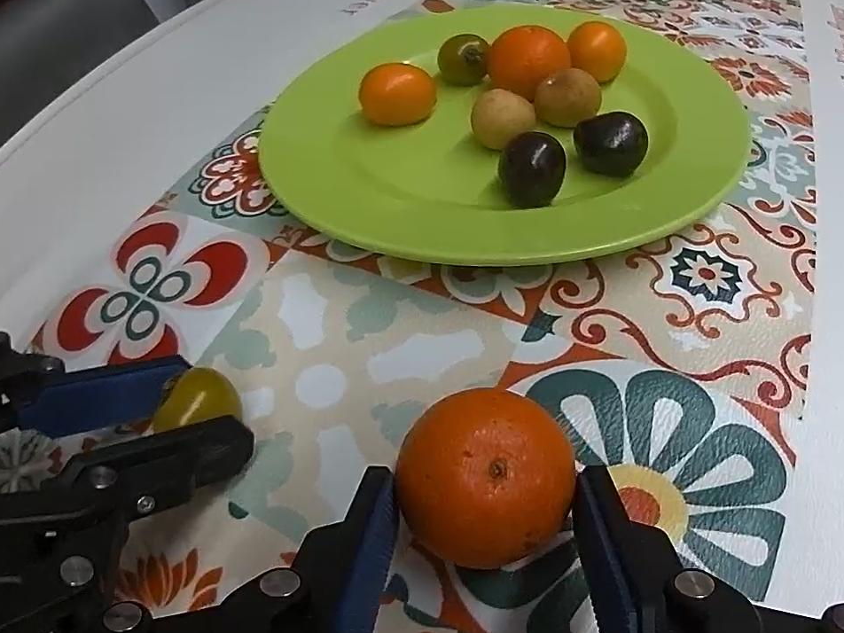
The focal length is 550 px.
Suppose a depth-based mist overlay is applied to the picture. Which of the tan round fruit @ [500, 116] or the orange @ [485, 472] would be hidden more by the mist? The tan round fruit.
If a loop walks image rows from top to bottom, which of the tan round fruit @ [500, 116] or the orange @ [485, 472] does it hit last? The orange.
If fog creeps into the image from the bottom edge, which of the tan round fruit @ [500, 116] or the orange @ [485, 472] is swallowed first? The orange.
